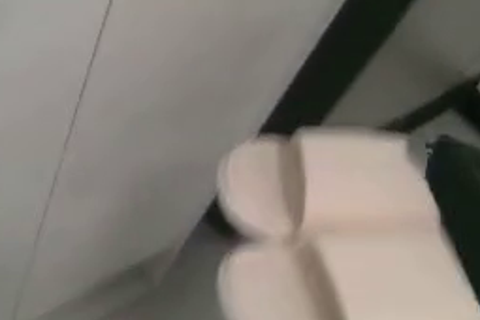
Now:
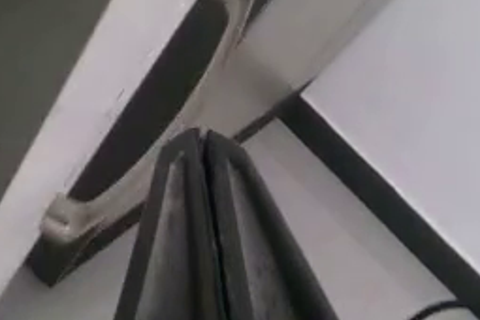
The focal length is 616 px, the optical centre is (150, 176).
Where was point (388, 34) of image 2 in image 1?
out of view
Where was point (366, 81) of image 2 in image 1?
out of view
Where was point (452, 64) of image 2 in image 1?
out of view
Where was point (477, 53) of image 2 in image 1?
out of view
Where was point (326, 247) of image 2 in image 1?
out of view
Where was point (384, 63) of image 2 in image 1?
out of view
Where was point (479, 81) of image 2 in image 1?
out of view
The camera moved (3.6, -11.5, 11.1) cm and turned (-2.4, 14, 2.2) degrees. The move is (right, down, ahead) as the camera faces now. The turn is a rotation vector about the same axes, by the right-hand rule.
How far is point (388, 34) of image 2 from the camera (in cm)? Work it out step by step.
Same point in image 1: out of view, so can't triangulate
Estimated depth ≈ 130.0 cm
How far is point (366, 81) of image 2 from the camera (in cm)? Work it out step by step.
Same point in image 1: out of view, so can't triangulate
Estimated depth ≈ 137.1 cm
